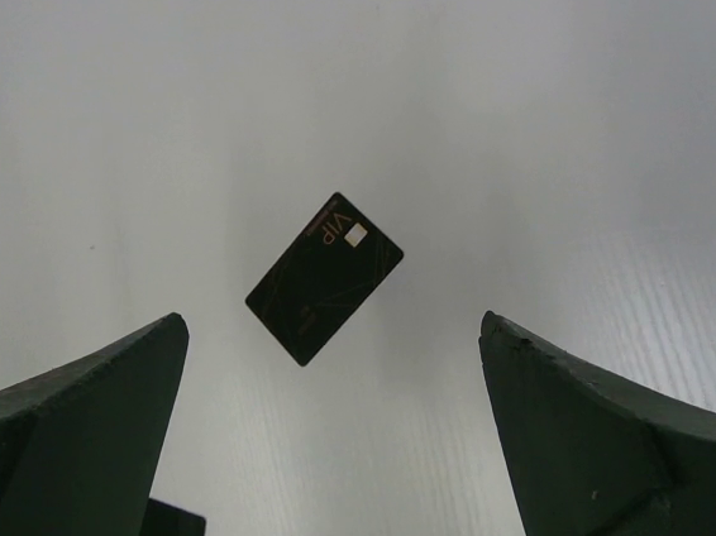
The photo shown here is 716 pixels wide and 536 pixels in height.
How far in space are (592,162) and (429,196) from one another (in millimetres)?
78

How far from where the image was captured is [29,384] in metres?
0.089

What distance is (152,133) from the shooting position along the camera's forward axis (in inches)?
12.57

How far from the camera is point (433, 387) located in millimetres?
249

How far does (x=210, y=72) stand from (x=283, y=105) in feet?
0.198

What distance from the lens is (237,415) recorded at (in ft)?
0.935

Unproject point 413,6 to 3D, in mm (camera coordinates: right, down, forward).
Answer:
(30, -142, 266)

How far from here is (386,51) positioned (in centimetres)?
26.9

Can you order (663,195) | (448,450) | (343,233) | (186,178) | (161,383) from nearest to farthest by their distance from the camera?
(161,383) → (663,195) → (448,450) → (343,233) → (186,178)

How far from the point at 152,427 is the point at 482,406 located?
0.543ft

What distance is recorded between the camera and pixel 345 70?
0.276m

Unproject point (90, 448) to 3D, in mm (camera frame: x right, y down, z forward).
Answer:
(-49, 33, 90)

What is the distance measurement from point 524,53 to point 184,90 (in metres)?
0.206

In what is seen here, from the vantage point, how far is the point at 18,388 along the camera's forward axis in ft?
0.286

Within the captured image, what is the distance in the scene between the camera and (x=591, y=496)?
0.283 ft

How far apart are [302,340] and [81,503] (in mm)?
187

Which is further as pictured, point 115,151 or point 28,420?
point 115,151

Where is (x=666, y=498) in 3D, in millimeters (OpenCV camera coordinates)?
(41, 31, 67)

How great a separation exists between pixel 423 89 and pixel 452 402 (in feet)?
0.531

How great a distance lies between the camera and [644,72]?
8.92 inches

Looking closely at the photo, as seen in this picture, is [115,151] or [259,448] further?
[115,151]

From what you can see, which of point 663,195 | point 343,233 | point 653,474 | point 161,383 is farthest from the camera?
point 343,233

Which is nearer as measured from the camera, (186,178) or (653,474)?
(653,474)
